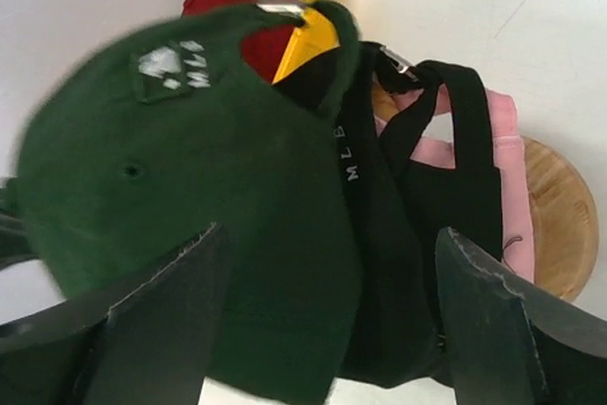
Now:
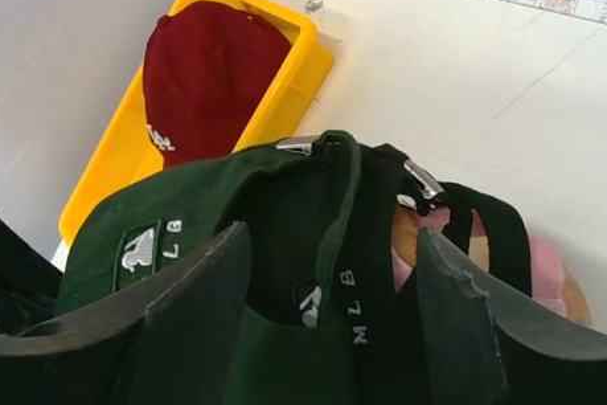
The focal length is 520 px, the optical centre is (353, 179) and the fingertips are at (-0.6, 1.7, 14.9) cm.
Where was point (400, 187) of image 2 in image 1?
[375, 66]
